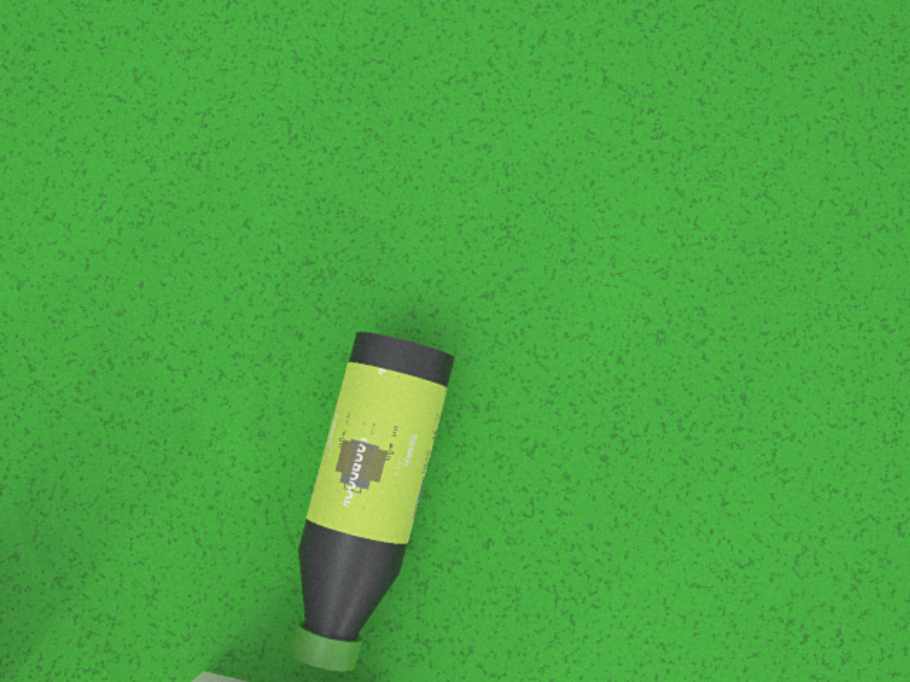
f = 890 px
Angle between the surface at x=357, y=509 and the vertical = 90°
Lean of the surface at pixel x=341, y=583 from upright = 69°
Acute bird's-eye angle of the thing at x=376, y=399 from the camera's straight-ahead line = 13°
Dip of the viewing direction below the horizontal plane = 83°
